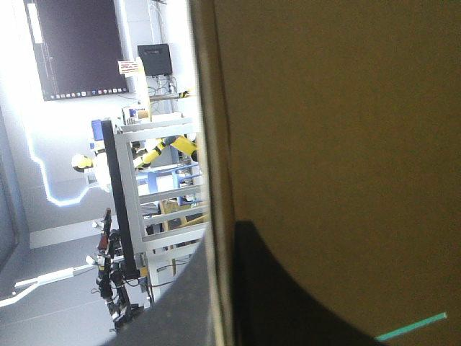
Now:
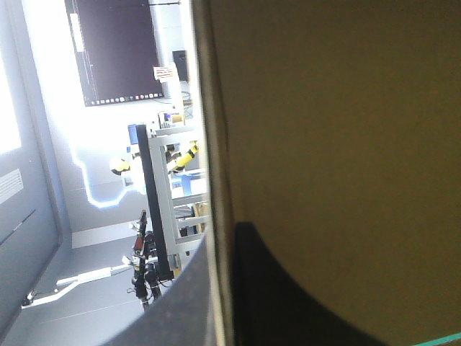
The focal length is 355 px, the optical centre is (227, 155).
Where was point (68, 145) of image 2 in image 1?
[26, 141]
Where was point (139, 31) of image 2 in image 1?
[102, 23]
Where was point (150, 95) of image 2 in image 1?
[114, 90]
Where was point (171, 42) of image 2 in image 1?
[136, 37]
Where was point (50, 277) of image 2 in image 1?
[7, 280]
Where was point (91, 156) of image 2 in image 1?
[50, 152]
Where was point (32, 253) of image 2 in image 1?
out of view
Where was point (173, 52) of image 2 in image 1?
[139, 47]
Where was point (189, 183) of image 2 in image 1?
[155, 180]
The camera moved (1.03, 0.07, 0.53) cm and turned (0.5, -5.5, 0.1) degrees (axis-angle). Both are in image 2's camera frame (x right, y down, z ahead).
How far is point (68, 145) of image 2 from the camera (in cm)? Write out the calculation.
Same point in image 1: (26, 141)
Lens distortion: small
Corrected for the turn = (26, 141) rotated by (-0.5, 5.5, -0.1) degrees = (69, 145)
Parallax in x = 69 - 68 = 1 px, too small to triangulate
Depth by eye ≈ 472.4 cm
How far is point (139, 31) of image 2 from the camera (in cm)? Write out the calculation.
Same point in image 1: (102, 23)
Lens distortion: small
Corrected for the turn = (102, 23) rotated by (-0.5, 5.5, -0.1) degrees = (139, 30)
Parallax in y = 30 - 31 = -1 px, too small to triangulate
Depth by eye ≈ 475.0 cm
